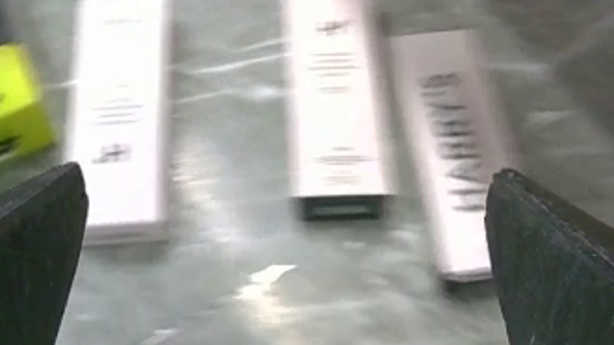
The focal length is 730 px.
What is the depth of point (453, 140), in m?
0.447
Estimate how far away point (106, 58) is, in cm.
47.0
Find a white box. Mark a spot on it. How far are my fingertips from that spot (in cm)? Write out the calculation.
Where the fingertips would meet: at (279, 185), depth ≈ 14.9 cm
White box: at (119, 99), depth ≈ 45.4 cm
Forward = object depth − fingertip depth = 45.4 − 14.9 = 30.5 cm
Right of the fingertips ≈ -11.0 cm
Down from the fingertips ≈ -1.5 cm
Straight-line distance = √(forward² + right² + down²) = √(30.5² + (-11.0)² + (-1.5)²) = 32.5 cm
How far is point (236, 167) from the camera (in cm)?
46.9
